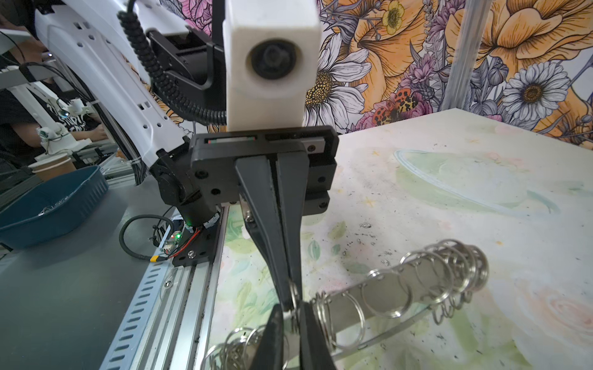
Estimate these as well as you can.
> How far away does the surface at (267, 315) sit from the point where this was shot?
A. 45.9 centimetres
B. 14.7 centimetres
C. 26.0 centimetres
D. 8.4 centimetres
C.
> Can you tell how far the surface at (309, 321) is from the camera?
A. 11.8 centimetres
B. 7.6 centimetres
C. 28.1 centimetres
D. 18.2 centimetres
B.
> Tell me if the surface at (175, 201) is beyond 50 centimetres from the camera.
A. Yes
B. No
B.
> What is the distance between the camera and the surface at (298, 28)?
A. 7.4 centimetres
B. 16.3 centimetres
A.
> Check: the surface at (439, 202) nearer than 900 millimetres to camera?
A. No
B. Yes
B.
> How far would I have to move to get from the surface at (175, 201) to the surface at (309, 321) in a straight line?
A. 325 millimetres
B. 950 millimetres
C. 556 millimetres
A.
